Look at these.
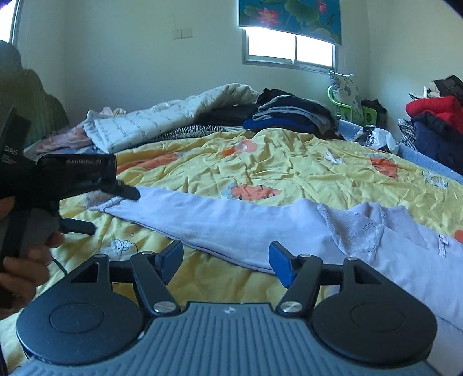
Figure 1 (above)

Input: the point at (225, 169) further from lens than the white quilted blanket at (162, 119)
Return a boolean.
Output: false
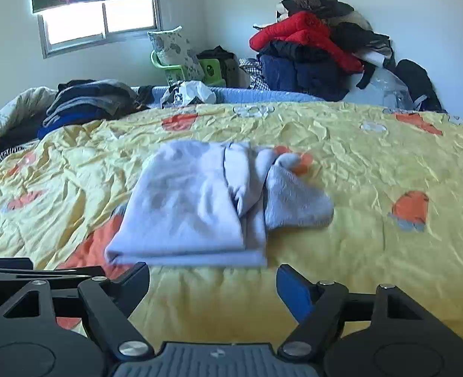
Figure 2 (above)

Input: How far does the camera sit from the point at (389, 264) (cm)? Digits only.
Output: 21.7
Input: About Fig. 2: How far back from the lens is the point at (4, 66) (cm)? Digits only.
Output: 135.1
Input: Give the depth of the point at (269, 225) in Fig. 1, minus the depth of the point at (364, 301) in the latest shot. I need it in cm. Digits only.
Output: 18.9
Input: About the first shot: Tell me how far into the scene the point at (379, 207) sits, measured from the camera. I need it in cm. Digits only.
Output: 27.3
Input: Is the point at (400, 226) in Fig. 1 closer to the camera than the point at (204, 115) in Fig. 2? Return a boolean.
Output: true
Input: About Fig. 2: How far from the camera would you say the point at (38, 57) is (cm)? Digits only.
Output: 154.3
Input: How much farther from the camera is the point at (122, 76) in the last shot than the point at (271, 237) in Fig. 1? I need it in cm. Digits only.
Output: 186.6
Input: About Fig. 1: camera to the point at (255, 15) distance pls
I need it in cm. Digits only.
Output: 152.5
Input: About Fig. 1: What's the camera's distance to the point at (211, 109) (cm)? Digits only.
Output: 96.1
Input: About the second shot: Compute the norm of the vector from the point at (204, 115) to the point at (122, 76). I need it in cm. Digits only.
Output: 185.0
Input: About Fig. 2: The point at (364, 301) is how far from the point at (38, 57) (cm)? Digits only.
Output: 231.2
